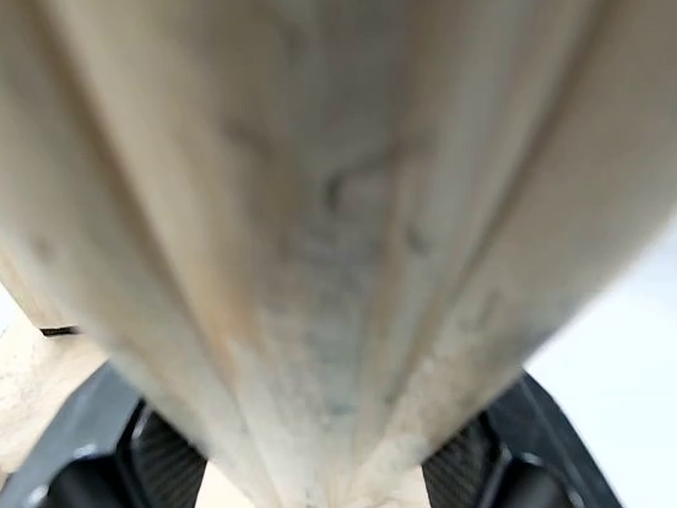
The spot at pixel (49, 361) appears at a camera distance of 188 mm.
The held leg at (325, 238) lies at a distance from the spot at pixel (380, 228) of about 6 mm.
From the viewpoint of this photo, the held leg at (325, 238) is 40 mm away.
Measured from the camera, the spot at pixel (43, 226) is 39 mm away.
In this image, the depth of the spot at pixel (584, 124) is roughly 37 mm.
